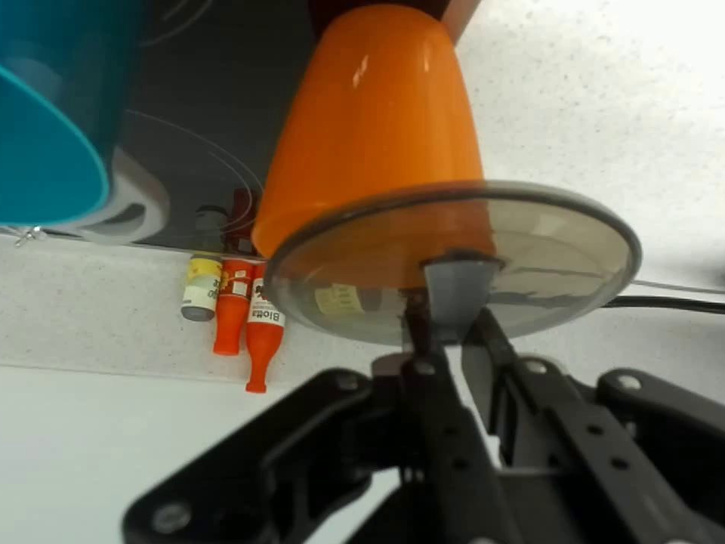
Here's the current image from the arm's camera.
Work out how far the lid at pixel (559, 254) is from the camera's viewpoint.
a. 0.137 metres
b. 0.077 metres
a
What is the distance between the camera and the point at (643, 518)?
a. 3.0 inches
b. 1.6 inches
a
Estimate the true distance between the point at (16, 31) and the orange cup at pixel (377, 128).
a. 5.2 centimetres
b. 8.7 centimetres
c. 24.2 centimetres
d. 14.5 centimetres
b
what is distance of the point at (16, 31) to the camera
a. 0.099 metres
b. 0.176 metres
a
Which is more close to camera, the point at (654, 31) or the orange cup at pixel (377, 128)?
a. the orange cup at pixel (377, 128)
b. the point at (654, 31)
a
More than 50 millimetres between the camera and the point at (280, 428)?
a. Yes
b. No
a
